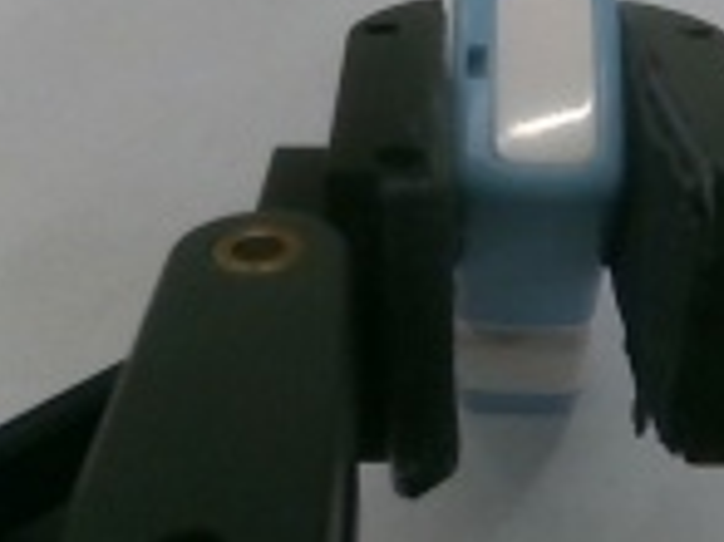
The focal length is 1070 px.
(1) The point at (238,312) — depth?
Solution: Approximately 7.3 centimeters.
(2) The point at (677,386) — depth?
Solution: Approximately 8.8 centimeters.
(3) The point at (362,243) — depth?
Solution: Approximately 8.7 centimeters.
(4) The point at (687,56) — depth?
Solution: Approximately 9.8 centimeters.
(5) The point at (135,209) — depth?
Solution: Approximately 15.0 centimeters.
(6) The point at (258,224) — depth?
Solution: Approximately 8.3 centimeters.
